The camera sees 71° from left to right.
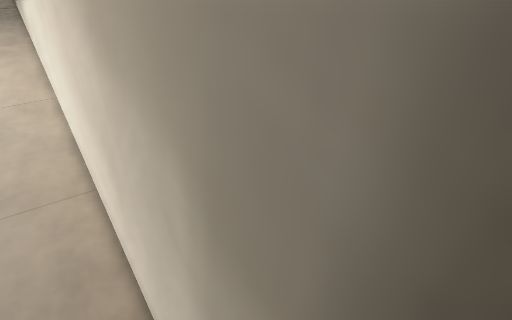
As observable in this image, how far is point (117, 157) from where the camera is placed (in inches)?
21.56

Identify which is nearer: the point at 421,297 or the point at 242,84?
the point at 421,297

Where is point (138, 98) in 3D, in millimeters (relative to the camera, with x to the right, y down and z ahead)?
(-110, -58, 334)

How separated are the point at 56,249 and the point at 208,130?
2.826 feet

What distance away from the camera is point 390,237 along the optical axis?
114mm

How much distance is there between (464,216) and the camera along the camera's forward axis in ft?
0.297

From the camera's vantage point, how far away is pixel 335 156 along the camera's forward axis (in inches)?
4.92

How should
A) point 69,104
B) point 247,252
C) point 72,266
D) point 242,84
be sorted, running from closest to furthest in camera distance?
point 242,84 → point 247,252 → point 72,266 → point 69,104

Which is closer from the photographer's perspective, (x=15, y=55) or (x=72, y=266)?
(x=72, y=266)

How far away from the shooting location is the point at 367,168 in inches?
4.48

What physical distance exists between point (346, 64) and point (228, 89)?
3.18 inches

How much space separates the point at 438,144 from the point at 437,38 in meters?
0.026

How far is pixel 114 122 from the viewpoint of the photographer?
18.92 inches

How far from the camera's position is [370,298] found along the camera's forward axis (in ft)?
0.431

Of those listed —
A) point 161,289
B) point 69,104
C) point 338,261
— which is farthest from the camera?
point 69,104

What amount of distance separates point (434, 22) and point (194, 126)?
0.560ft

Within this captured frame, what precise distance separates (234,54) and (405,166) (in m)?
0.095

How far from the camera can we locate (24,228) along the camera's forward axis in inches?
36.79

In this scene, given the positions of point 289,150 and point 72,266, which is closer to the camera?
point 289,150

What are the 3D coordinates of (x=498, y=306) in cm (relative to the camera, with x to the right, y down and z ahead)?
(6.1, 3.7, 9.0)

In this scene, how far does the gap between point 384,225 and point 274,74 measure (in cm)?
7.0

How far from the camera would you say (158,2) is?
22.3 centimetres

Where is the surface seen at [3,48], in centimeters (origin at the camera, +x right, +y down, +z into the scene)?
(-122.5, -54.1, 173.3)
